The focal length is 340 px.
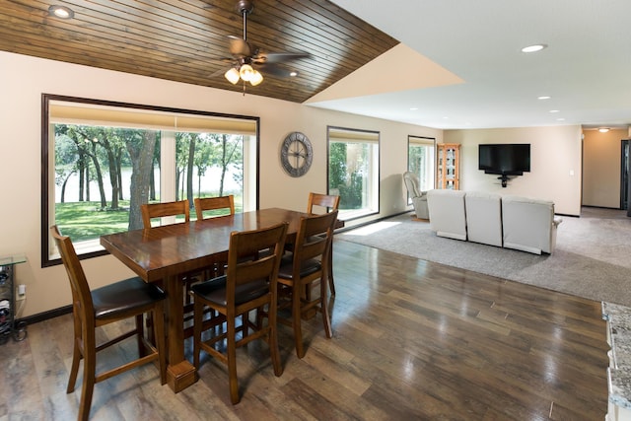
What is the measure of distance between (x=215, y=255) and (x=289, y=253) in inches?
59.2

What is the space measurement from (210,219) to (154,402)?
5.46 feet

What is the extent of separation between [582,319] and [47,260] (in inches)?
190

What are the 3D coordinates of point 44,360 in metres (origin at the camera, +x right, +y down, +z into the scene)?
(-1.93, 1.07, 2.45)

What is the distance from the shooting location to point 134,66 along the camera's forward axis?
3.39 m

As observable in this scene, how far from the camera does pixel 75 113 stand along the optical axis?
3.14m

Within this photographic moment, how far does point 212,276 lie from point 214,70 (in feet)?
7.46

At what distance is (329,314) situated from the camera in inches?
125

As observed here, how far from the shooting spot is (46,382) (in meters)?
2.21

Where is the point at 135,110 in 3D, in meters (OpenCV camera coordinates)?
(-1.85, -1.02, 3.52)

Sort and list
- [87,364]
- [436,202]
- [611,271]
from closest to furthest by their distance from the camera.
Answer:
[87,364] → [611,271] → [436,202]

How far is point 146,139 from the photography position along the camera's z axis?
3.80 m

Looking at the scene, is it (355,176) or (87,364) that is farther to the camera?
(355,176)

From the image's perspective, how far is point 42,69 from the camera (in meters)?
2.96

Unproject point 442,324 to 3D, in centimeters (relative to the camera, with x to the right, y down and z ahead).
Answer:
(110, 100, 299)

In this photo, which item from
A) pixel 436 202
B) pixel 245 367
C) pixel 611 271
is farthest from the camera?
pixel 436 202

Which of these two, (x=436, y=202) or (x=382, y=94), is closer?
(x=382, y=94)

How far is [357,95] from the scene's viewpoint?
477 cm

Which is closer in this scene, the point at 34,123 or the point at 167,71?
the point at 34,123

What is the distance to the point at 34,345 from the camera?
2.66 meters

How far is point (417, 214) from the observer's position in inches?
308

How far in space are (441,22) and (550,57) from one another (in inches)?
54.7

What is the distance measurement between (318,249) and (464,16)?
1879 mm
